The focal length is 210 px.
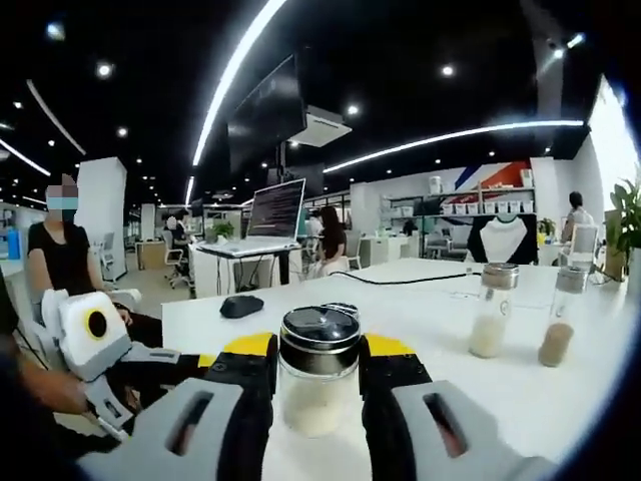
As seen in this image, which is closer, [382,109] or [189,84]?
[189,84]

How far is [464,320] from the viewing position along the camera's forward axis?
0.303 metres

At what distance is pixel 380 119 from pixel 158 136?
4.321 meters

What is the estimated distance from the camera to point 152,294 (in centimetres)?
241.0

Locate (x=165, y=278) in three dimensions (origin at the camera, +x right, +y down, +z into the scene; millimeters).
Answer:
(-3108, 775, 3446)

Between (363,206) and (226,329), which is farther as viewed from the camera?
(363,206)

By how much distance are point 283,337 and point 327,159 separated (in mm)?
5497

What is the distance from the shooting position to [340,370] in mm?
93

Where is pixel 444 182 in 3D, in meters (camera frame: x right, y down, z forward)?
(3.176, -1.444, 4.521)

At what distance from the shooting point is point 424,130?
3458 mm

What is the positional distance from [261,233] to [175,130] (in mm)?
3818

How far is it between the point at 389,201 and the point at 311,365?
19.425 ft

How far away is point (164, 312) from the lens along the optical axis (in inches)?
13.91

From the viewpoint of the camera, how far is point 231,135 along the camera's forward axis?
94.3cm

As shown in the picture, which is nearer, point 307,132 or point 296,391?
point 296,391

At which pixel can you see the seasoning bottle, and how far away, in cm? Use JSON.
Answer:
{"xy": [317, 377], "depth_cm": 9.1}

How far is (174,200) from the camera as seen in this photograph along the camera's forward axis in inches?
229.73

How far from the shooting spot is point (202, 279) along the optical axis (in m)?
1.832
